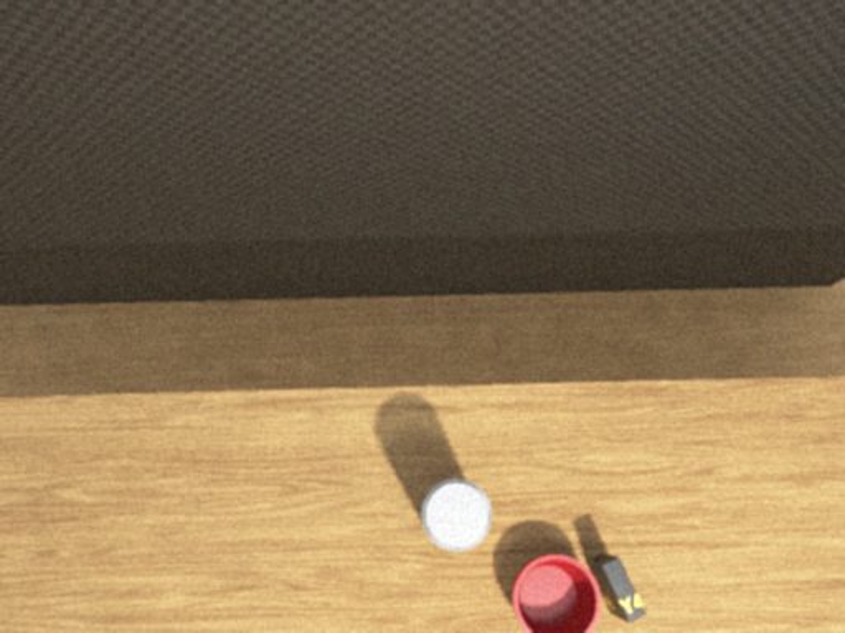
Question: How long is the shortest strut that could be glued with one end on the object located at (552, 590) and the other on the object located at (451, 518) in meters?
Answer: 0.05 metres

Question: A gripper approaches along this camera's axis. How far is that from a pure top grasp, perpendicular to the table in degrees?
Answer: 15°

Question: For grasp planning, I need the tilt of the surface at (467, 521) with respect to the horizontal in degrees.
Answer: 0°

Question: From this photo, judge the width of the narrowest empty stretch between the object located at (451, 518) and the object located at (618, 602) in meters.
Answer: 0.10 metres

